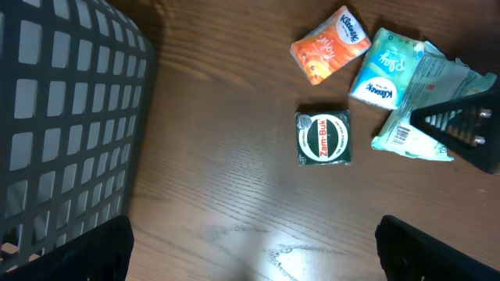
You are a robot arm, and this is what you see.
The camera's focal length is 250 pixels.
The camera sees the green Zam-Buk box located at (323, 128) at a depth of 29.3cm.
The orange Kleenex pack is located 24.0cm from the end effector's fingertips.
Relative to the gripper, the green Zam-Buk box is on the right.
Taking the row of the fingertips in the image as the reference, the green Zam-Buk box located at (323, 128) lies above it.
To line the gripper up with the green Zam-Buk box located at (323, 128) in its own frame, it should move 8.3cm to the right and 4.4cm down.
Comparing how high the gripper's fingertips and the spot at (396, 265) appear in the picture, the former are higher.
